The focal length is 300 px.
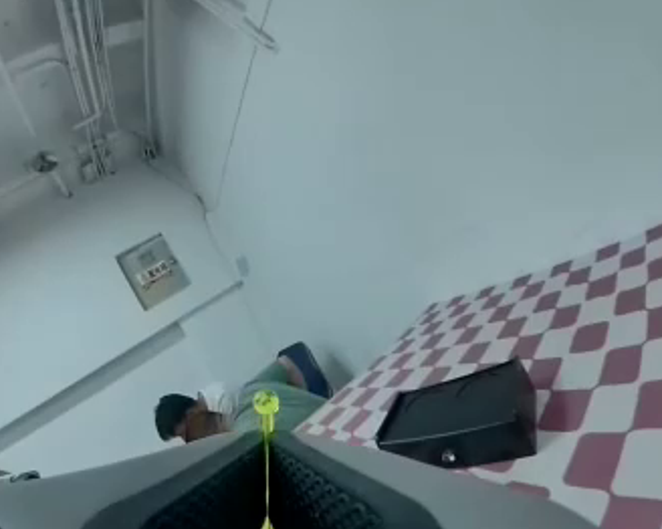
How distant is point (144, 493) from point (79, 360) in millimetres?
2716

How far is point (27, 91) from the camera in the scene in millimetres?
1324

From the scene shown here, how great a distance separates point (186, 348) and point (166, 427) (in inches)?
48.44

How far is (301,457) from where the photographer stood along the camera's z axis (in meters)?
0.082

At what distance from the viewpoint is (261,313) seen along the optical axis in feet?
8.747

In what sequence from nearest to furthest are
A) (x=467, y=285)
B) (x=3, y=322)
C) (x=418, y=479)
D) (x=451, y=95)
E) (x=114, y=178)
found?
(x=418, y=479) → (x=451, y=95) → (x=467, y=285) → (x=3, y=322) → (x=114, y=178)

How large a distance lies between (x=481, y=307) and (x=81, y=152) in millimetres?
2946

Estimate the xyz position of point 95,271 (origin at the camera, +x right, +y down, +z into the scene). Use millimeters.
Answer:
(-1966, 41, 2095)

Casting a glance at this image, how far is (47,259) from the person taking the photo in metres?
1.906

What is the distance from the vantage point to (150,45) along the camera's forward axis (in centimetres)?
160.8

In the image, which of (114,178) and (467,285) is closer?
(467,285)

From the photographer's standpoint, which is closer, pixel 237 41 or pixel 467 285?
pixel 467 285

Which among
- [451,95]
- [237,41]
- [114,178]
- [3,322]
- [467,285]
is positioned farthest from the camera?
[114,178]

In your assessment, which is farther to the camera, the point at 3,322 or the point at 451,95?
the point at 3,322

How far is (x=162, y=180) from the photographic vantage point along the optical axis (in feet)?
8.592

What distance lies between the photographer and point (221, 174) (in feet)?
6.942

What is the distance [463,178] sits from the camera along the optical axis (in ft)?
3.062

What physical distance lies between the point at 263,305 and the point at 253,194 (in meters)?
1.130

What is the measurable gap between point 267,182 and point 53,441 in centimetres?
261.3

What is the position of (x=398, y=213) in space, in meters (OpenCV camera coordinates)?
(0.264, -0.199, 1.191)

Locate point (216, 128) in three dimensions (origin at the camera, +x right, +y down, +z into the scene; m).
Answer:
(-0.720, -0.910, 1.821)

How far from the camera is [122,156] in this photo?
239.4cm

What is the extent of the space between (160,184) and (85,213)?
75.8 centimetres
